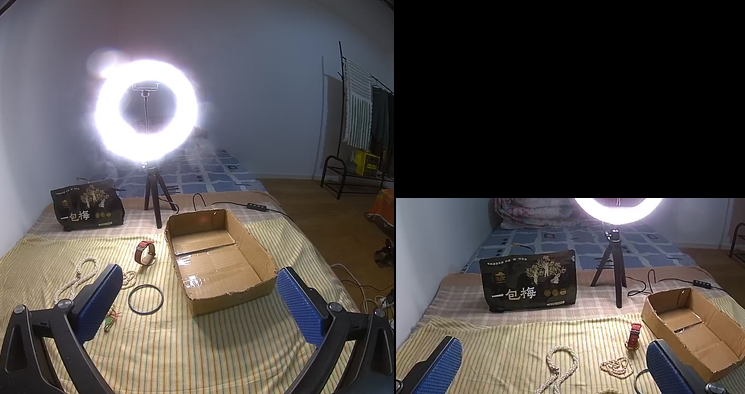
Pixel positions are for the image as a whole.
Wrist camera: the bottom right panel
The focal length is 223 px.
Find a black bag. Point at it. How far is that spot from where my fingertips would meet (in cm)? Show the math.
Where the fingertips would meet: pixel (551, 334), depth ≈ 13.1 cm
Black bag: pixel (528, 285), depth ≈ 55.0 cm
Forward = object depth - fingertip depth = 55.0 - 13.1 = 41.9 cm
Right of the fingertips ≈ -5.7 cm
Down from the fingertips ≈ -1.2 cm
Straight-line distance = √(forward² + right² + down²) = √(41.9² + (-5.7)² + (-1.2)²) = 42.3 cm
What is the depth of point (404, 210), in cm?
45.9
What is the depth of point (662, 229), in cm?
182.5
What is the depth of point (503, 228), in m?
1.29
